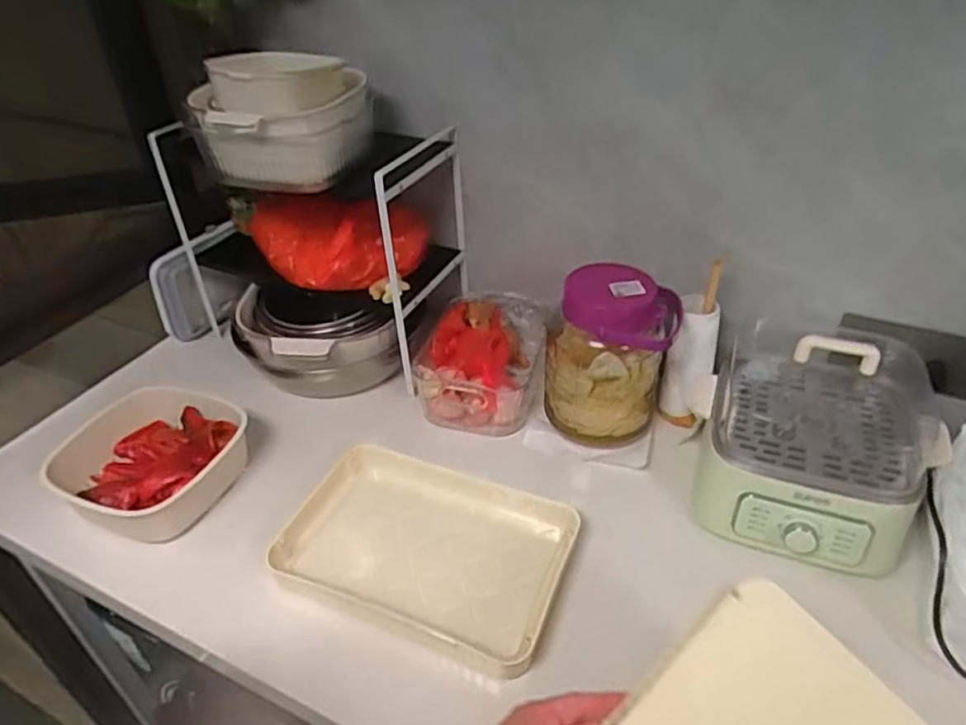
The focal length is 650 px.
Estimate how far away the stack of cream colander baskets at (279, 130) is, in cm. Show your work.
Endpoints: (186, 123), (373, 123)
Real size: about 24.5 cm
Apparent size = 373 - 186 = 187 px
Distance = focal length * real size / apparent size = 650 * 24.5 / 187 = 85.2 cm
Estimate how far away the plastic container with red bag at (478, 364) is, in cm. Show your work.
Endpoints: (486, 292), (486, 435)
Real size: about 22.3 cm
Apparent size = 435 - 292 = 143 px
Distance = focal length * real size / apparent size = 650 * 22.3 / 143 = 101.4 cm
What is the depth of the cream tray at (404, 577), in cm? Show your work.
Endpoints: (299, 508), (553, 603)
Real size: about 32.8 cm
Apparent size = sqrt((553 - 299)^2 + (603 - 508)^2) = 271 px
Distance = focal length * real size / apparent size = 650 * 32.8 / 271 = 78.7 cm
